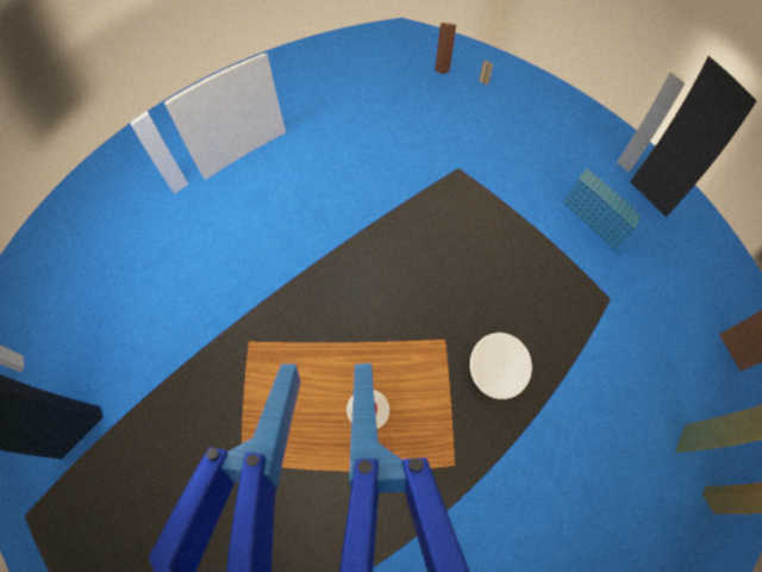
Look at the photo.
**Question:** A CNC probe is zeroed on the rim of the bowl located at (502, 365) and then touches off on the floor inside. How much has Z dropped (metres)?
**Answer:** 0.035 metres

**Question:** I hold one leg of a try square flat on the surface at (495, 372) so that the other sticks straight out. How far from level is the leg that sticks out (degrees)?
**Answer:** 90 degrees

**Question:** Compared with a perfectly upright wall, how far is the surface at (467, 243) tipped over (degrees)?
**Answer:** 90 degrees

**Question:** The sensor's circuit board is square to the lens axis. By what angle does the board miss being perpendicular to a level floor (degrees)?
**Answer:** 63 degrees

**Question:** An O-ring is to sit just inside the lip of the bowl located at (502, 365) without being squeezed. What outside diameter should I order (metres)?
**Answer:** 0.120 metres

